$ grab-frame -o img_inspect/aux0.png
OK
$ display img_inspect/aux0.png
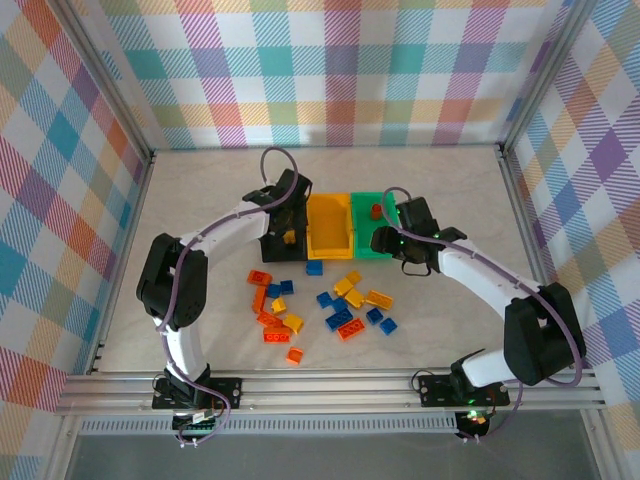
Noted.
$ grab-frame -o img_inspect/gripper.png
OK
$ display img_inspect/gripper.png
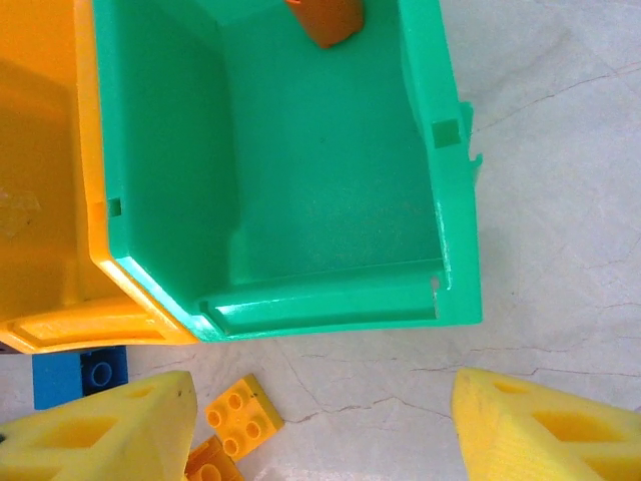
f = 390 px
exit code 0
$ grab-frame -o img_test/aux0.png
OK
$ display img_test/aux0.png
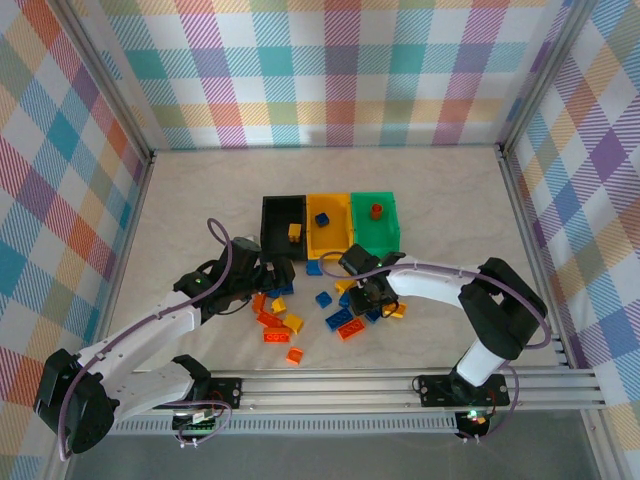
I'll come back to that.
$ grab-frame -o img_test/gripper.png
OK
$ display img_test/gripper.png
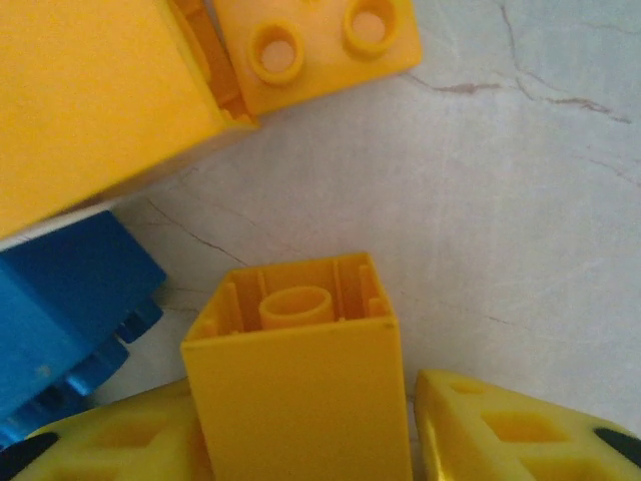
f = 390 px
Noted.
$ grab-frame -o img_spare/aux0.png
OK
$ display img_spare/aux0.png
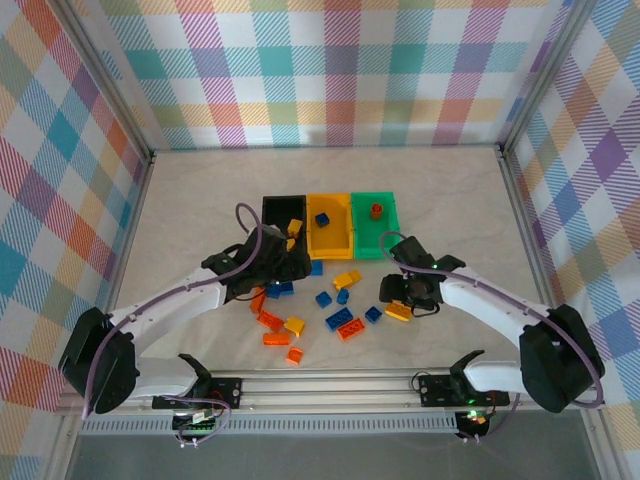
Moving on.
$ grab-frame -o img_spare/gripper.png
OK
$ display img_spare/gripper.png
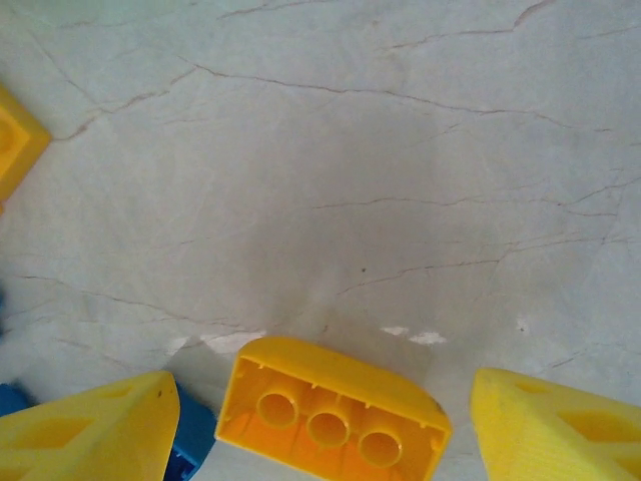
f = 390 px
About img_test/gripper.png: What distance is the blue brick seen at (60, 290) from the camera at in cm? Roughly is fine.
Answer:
6
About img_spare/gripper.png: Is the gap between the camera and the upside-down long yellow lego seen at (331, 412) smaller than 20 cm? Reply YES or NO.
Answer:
YES
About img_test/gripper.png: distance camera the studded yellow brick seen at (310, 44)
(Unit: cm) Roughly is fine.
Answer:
6
